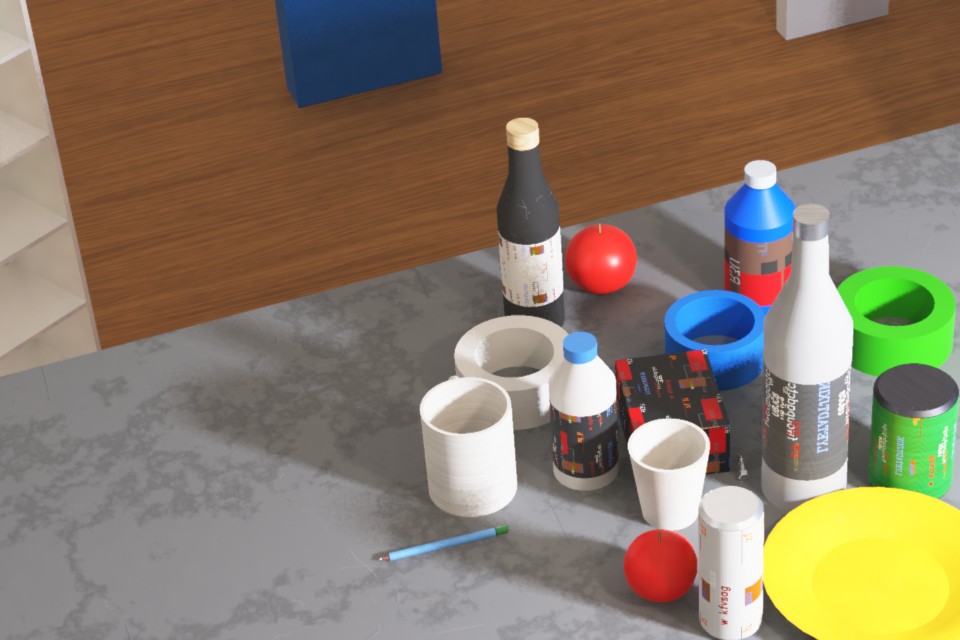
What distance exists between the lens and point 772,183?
2.17m

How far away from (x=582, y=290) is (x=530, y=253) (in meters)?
0.14

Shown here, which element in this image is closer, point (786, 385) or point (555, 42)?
point (786, 385)

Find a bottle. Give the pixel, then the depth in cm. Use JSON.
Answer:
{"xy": [529, 231], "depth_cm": 216.0}

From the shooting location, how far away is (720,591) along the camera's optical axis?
186.2 centimetres

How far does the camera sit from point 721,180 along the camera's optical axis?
13.378ft

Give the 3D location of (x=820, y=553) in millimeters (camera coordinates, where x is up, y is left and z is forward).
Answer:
(-203, -297, 1967)

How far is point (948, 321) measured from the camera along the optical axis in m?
2.14

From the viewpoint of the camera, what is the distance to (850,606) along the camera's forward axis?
191.6cm

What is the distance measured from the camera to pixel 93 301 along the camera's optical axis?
3915 millimetres

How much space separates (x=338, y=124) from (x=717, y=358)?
2271 mm

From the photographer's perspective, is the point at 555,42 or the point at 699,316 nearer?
the point at 699,316

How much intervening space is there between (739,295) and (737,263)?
0.118 ft

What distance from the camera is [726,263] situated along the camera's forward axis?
223.2cm

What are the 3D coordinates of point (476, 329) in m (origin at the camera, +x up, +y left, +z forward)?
(-0.009, 0.003, 2.180)

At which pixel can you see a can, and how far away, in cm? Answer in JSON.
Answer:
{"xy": [913, 429], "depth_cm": 195.5}

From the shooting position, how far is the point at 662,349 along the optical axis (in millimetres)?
2213

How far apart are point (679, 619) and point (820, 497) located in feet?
0.59

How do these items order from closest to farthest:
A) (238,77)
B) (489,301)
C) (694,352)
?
(694,352)
(489,301)
(238,77)
